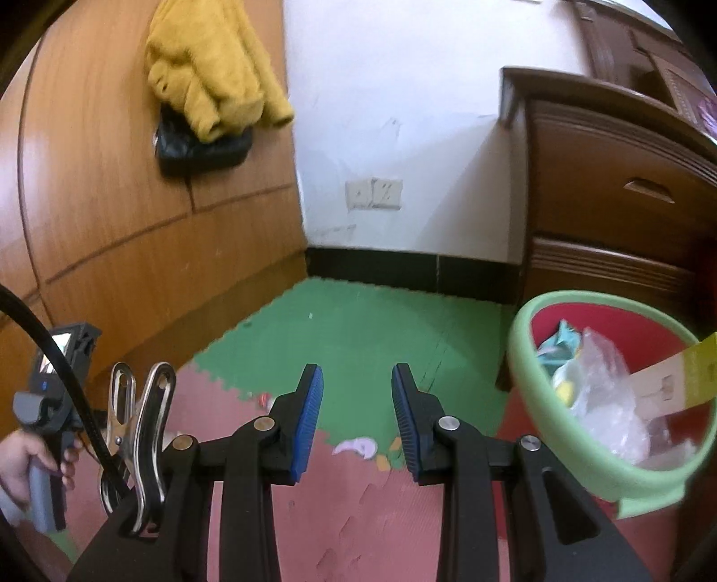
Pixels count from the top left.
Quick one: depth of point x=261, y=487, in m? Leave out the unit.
0.053
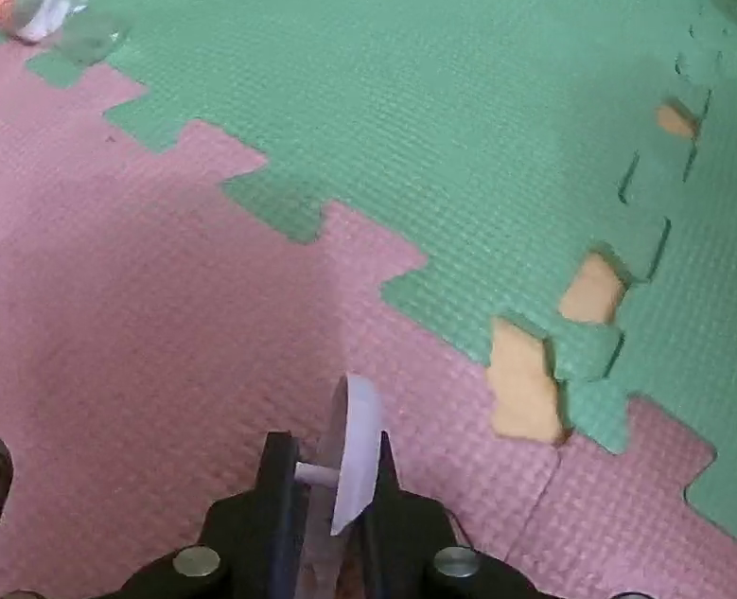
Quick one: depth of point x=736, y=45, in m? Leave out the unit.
0.279
